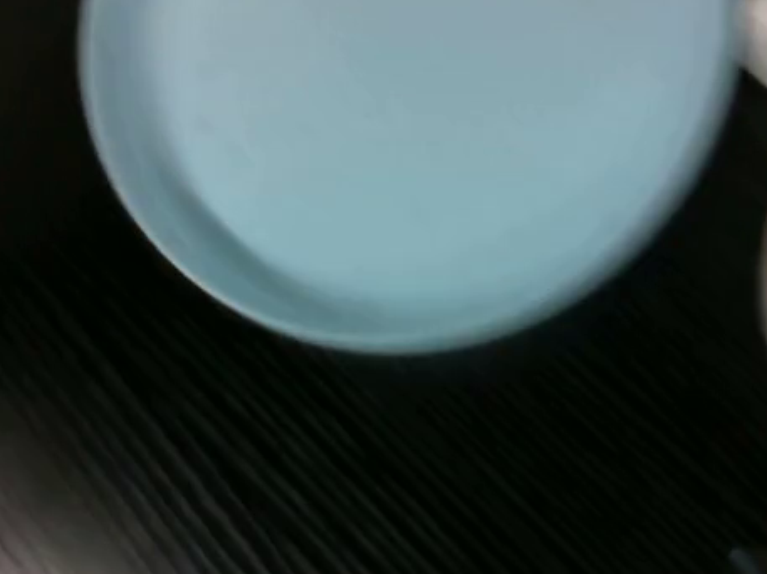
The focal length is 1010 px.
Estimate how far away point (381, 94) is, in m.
0.310
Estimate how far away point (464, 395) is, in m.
0.288
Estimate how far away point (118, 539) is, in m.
0.301
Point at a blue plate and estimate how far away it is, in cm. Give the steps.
Location: (395, 136)
Endpoints: (94, 139), (710, 139)
Size in the image = 710 - 94 = 616 px
Actual size ≈ 18.2 cm
Depth = focal length * actual size / size in the image = 1010 * 18.2 / 616 = 29.8 cm
